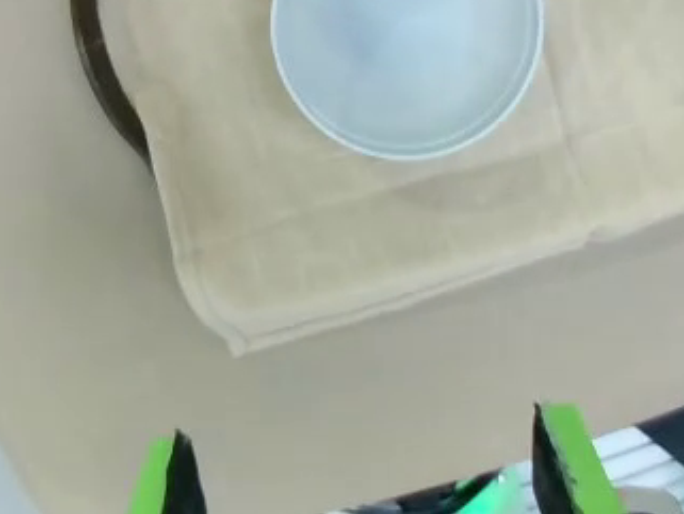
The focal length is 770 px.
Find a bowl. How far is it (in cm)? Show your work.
Position in the image: (405, 22)
Opposite edges: (271, 24), (544, 24)
Span in the image = 544 − 271 = 273 px
Physical span ≈ 12.1 cm
Depth = focal length × physical span / span in the image = 770 × 12.1 / 273 = 34.1 cm
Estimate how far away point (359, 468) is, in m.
0.443
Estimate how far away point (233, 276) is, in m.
0.385
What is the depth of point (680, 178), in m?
0.402
